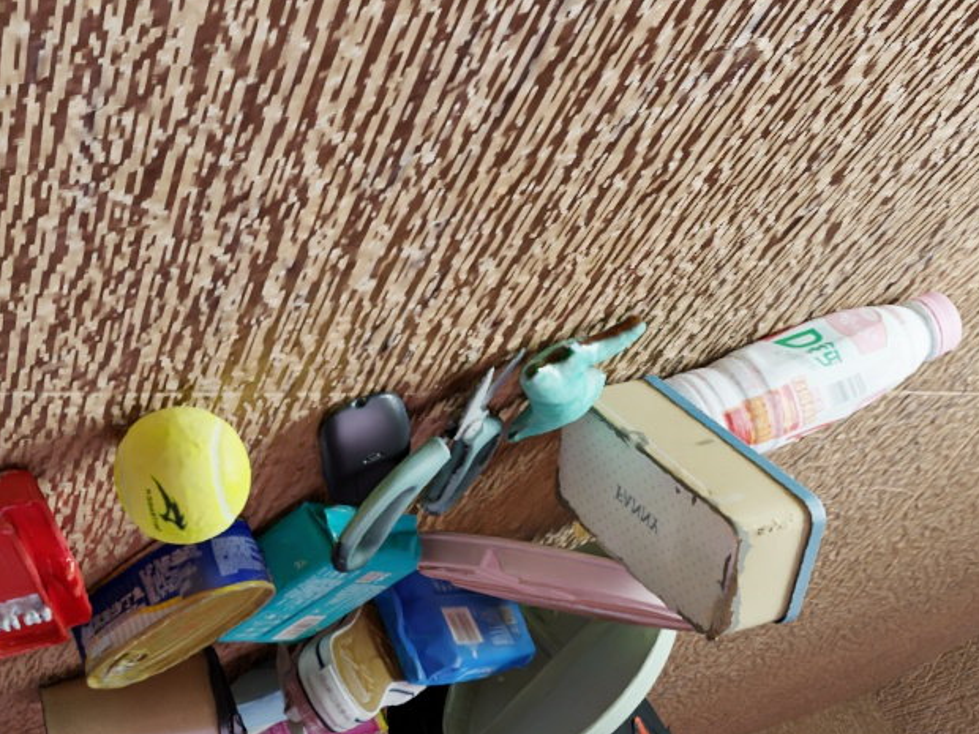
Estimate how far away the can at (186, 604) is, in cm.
88.7
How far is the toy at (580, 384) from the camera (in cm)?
81.1
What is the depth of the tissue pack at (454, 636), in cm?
109.6
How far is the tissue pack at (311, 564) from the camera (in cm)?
92.5
